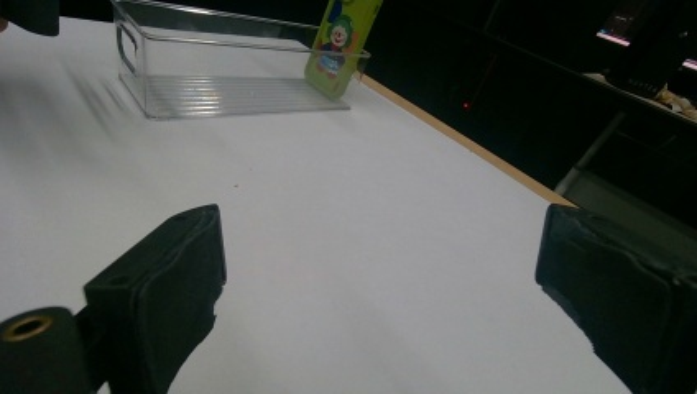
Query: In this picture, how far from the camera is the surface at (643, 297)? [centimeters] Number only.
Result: 6.4
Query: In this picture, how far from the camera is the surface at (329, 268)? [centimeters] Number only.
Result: 23.8
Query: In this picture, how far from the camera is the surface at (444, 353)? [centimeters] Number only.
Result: 21.2
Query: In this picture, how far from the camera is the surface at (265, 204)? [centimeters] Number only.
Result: 27.0
